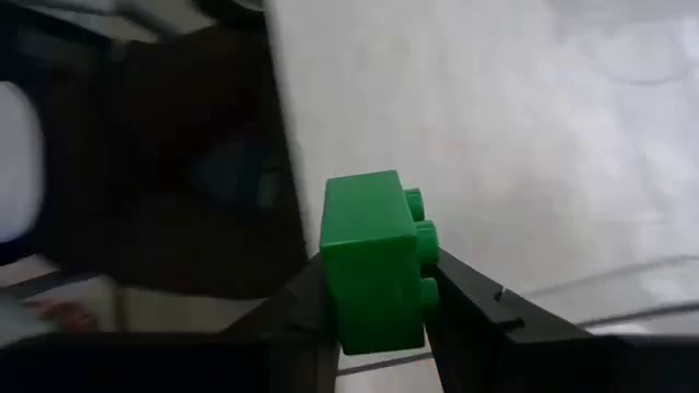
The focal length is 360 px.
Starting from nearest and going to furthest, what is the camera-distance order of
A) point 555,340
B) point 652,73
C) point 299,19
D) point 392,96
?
point 555,340 < point 652,73 < point 392,96 < point 299,19

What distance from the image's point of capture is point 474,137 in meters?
0.20

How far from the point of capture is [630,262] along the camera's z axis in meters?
0.17

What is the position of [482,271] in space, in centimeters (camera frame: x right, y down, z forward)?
(7.4, 4.2, 19.8)

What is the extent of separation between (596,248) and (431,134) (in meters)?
0.10

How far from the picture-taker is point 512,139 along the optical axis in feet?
0.63

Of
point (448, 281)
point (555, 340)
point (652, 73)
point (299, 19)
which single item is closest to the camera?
point (555, 340)

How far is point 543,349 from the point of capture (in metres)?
0.05

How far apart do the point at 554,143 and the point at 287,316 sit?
0.573 feet

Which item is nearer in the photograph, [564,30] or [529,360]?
[529,360]

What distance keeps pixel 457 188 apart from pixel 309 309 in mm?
159

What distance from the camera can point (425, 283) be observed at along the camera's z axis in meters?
0.08

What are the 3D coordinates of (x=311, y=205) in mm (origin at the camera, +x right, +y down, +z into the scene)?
(-26, 6, 248)

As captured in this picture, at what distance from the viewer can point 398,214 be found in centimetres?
7.8

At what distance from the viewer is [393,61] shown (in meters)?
0.22

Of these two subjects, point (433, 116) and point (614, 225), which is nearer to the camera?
point (614, 225)

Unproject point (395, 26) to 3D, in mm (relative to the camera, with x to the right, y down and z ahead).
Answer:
(29, -106, 221)

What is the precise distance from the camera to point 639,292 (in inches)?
6.53

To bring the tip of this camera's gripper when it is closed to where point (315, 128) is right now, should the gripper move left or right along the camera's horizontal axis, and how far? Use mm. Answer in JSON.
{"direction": "left", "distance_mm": 34}

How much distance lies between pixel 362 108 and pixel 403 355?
0.16 meters

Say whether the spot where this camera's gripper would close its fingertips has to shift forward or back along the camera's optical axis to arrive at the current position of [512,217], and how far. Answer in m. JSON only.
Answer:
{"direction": "forward", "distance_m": 0.082}

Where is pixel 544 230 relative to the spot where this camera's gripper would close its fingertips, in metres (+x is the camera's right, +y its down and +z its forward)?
(0.091, -0.001, 0.075)

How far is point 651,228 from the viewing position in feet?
0.54

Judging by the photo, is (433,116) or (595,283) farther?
(433,116)

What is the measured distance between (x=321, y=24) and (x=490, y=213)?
0.555 ft

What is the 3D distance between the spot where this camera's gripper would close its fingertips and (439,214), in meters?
0.11

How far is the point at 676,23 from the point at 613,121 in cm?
4.8
